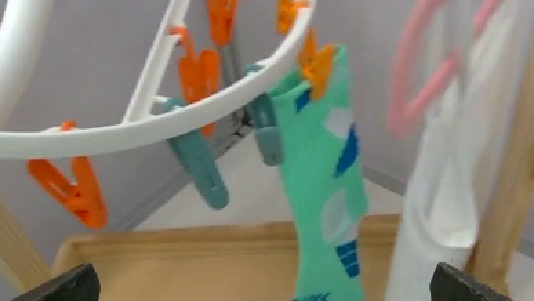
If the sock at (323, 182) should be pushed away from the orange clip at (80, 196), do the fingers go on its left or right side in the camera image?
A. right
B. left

B

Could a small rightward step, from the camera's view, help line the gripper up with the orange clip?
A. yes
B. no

B

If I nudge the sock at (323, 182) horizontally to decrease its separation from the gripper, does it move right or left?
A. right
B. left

B

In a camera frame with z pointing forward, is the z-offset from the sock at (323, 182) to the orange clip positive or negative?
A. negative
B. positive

A

